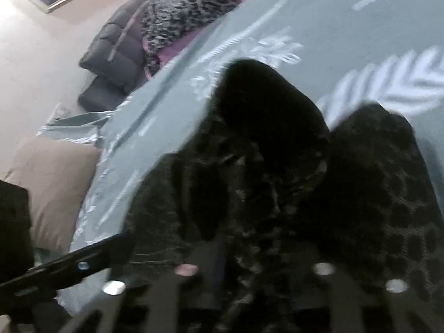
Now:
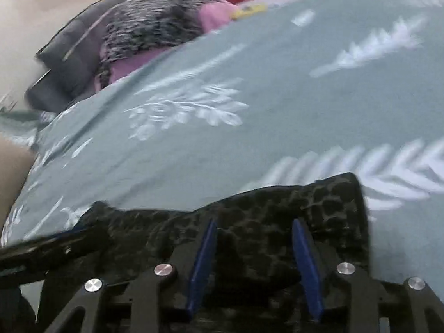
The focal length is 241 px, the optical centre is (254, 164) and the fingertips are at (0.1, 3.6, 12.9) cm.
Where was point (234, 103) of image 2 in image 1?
[289, 46]
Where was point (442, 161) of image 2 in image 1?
out of view
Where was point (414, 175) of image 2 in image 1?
out of view
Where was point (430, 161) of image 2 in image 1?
out of view
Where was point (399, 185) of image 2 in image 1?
out of view
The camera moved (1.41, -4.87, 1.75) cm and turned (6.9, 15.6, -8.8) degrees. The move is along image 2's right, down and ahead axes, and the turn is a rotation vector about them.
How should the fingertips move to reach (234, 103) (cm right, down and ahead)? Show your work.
Match in image 1: (289, 46)
Lens distortion: too large to triangulate
Depth by eye: about 35.4 cm
Right of the camera: about -3.0 cm
Down from the camera: about -9.3 cm
Offset = (right, down, depth) - fingertips = (-3.0, -9.3, 35.4) - (0.1, 3.6, 12.9) = (-3.1, -12.9, 22.5) cm
Between the fingers? no
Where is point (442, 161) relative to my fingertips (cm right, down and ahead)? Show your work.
Match in image 1: out of view, so can't triangulate
Depth by eye: about 15.6 cm
Right of the camera: about 15.8 cm
Down from the camera: about -0.3 cm
Offset = (right, down, depth) - fingertips = (15.8, -0.3, 15.6) - (0.1, 3.6, 12.9) = (15.7, -3.9, 2.7) cm
Between the fingers? no
